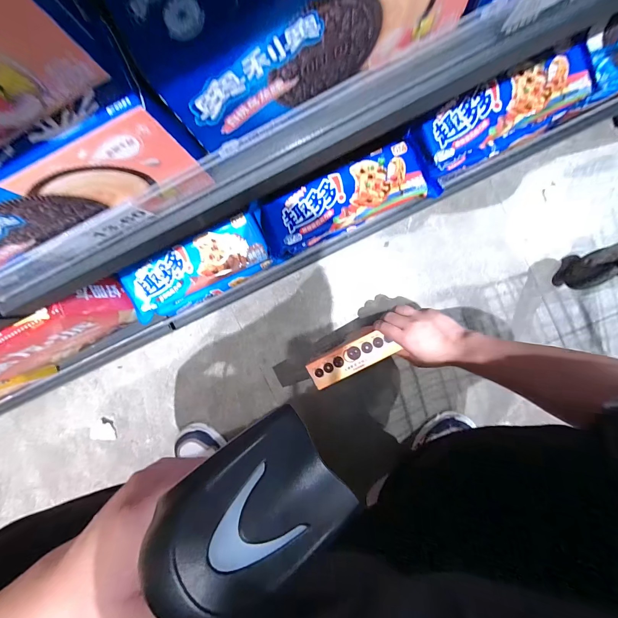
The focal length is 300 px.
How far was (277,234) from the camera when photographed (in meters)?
0.400

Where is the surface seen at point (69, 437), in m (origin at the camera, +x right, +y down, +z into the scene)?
(-0.571, 0.306, 0.713)

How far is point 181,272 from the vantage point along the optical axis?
1.355ft

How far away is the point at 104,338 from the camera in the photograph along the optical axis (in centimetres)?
48.0

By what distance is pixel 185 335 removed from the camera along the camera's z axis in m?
0.665

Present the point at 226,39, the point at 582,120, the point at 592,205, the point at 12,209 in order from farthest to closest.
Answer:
the point at 592,205 → the point at 582,120 → the point at 12,209 → the point at 226,39

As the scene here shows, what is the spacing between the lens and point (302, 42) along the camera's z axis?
172mm

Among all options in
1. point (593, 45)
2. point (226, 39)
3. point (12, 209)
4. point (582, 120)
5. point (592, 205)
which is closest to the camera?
point (226, 39)

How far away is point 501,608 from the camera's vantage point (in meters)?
0.179

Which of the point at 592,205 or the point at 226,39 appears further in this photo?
the point at 592,205

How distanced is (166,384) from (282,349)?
28.1cm

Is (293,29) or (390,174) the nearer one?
(293,29)

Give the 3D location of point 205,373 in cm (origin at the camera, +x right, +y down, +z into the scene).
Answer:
(-23.3, 14.5, 67.3)

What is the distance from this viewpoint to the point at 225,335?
2.177 feet

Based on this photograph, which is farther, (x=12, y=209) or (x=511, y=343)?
(x=511, y=343)

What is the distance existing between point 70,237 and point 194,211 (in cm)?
9.2

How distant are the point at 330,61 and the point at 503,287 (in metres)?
0.582

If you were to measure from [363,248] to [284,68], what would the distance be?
18.17 inches

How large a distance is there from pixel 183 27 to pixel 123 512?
0.835ft

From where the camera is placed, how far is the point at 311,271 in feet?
2.103

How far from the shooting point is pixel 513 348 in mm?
398

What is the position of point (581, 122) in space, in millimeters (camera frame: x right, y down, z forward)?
(414, -285, 455)

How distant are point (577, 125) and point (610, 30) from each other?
132 millimetres
